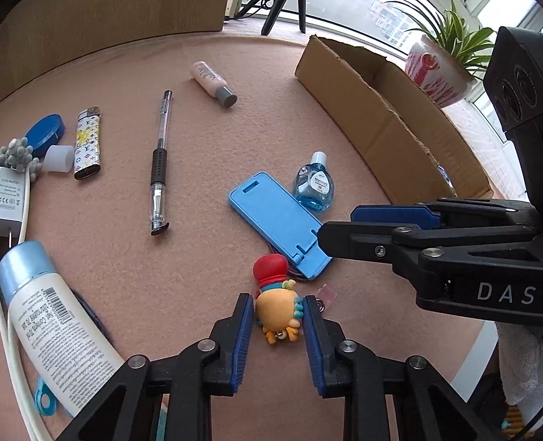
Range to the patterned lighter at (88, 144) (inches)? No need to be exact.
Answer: It's 5 inches away.
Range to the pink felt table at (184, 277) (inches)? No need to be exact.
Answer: It's 5 inches away.
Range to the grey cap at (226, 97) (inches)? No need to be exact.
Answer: It's 7 inches away.
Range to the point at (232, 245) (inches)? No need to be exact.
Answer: It's 6 inches away.
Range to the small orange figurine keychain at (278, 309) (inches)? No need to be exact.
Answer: It's 4 inches away.
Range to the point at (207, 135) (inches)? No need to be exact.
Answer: It's 7 inches away.
